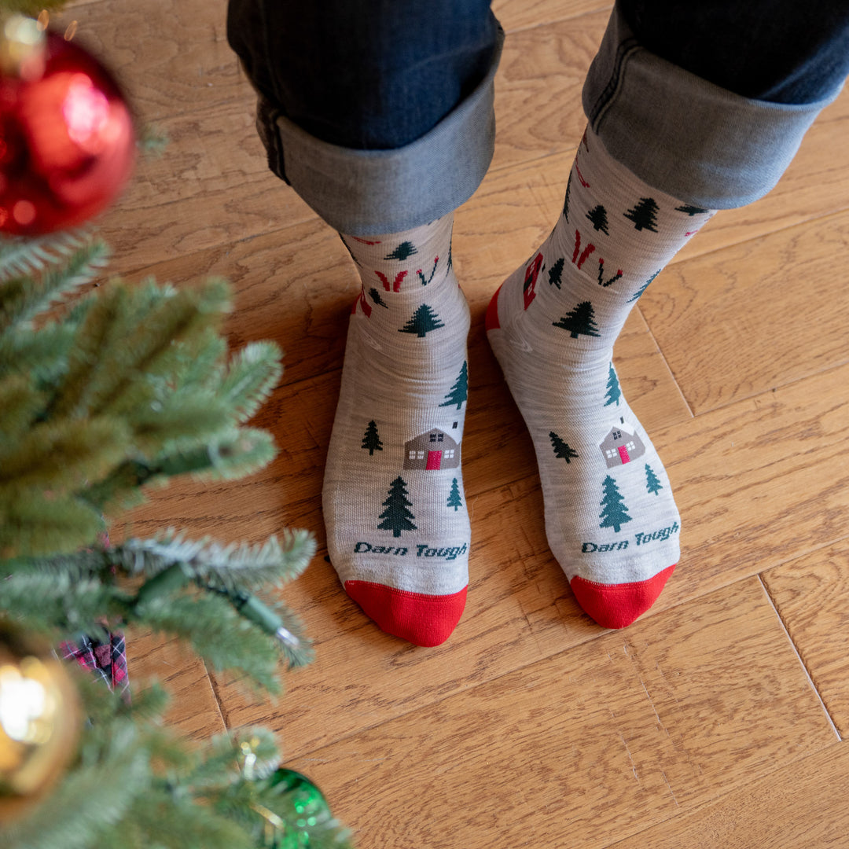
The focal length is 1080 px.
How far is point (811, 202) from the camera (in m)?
1.011
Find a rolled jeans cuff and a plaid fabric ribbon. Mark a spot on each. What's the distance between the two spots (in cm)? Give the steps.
Rolled jeans cuff: at (387, 172), depth ~ 63.9 cm
Plaid fabric ribbon: at (101, 659), depth ~ 71.0 cm
Difference in the image plane ~ 36.0 cm
Depth difference = 71.0 - 63.9 = 7.1 cm
Straight-line distance = sqrt(difference in the image plane**2 + depth difference**2) = sqrt(36.0**2 + 7.1**2) = 36.7 cm
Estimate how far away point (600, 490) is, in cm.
88.7
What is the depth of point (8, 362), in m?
0.535
